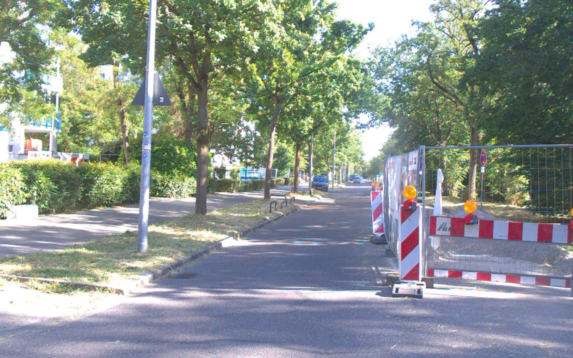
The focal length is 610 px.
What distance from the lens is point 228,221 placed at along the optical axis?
60.4ft

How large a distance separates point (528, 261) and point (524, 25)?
7.25 meters

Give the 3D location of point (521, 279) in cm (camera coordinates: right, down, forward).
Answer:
(336, 137, 879)

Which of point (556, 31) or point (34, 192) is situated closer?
point (556, 31)

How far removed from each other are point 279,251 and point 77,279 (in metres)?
5.50

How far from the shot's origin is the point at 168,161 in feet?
107

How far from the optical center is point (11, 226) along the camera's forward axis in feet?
49.8

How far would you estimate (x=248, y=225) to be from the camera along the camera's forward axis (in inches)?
712

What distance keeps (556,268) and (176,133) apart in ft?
102

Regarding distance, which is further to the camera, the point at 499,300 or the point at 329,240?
the point at 329,240

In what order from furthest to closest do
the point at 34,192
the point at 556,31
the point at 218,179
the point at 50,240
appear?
the point at 218,179 > the point at 34,192 > the point at 556,31 > the point at 50,240

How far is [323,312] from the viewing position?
24.0 ft

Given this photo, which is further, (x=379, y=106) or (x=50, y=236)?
(x=379, y=106)

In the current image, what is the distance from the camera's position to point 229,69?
21.5 m

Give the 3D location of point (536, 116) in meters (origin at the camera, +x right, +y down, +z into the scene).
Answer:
(9.09, -2.18, 22.30)

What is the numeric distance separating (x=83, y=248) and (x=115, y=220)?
6491 mm

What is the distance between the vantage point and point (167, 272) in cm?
1028

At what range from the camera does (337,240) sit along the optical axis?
15419 mm

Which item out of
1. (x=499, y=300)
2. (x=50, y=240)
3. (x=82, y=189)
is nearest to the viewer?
(x=499, y=300)

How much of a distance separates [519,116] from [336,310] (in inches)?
653

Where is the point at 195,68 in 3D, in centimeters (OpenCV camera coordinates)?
(-278, -321, 1863)

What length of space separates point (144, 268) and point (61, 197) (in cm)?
1096

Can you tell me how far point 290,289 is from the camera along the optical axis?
8745mm
